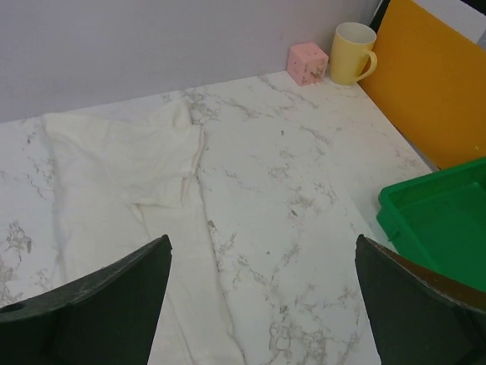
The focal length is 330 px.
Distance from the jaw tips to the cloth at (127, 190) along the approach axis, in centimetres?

About 25.4 centimetres

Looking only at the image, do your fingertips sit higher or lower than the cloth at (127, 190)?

Lower

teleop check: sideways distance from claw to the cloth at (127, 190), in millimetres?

Left: 206 millimetres

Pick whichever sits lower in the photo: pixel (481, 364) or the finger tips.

Pixel (481, 364)

